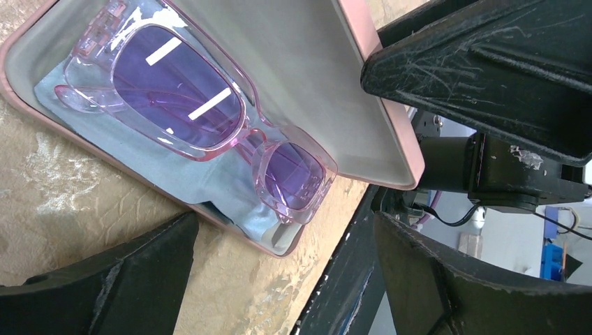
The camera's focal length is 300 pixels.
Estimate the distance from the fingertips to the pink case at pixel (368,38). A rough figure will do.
about 3 in
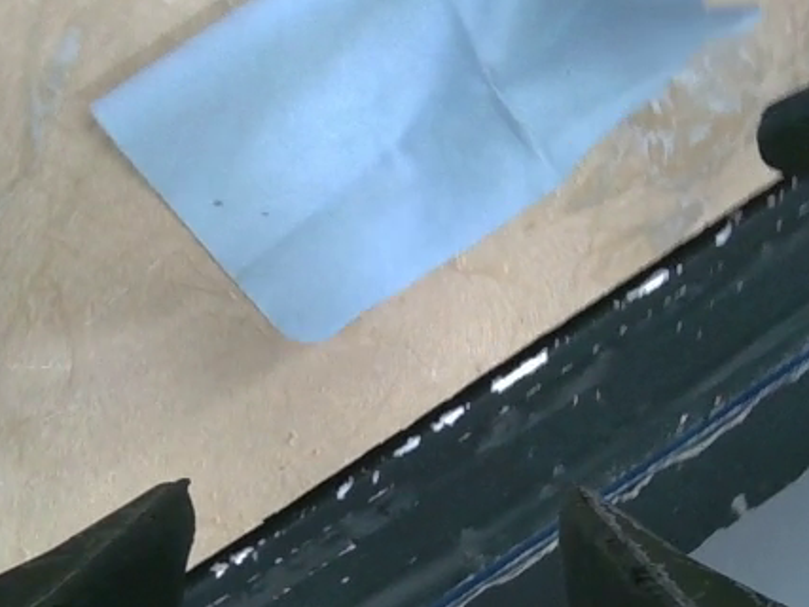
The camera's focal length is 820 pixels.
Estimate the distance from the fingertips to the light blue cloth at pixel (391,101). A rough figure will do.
about 3 in
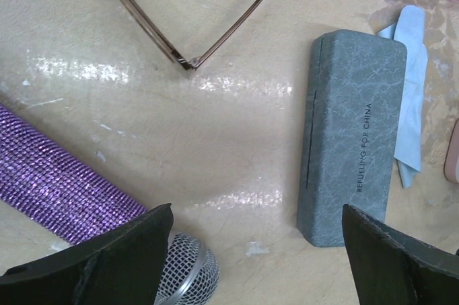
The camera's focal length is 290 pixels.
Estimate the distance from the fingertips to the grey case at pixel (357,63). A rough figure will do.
about 5 in
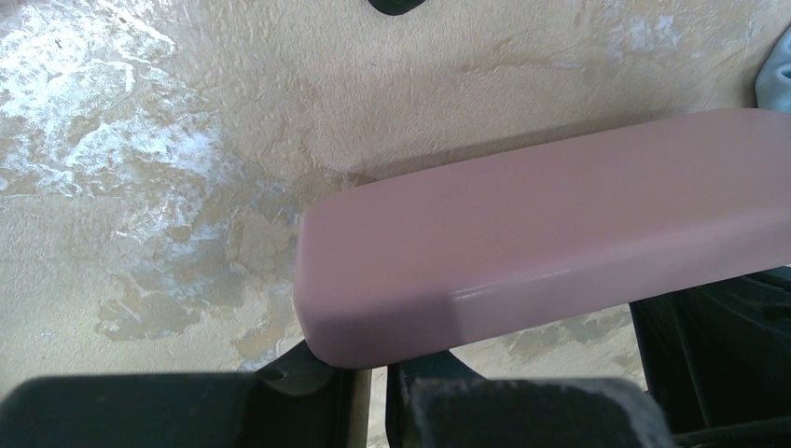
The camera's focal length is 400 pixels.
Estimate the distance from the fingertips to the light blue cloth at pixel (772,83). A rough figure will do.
about 7 in
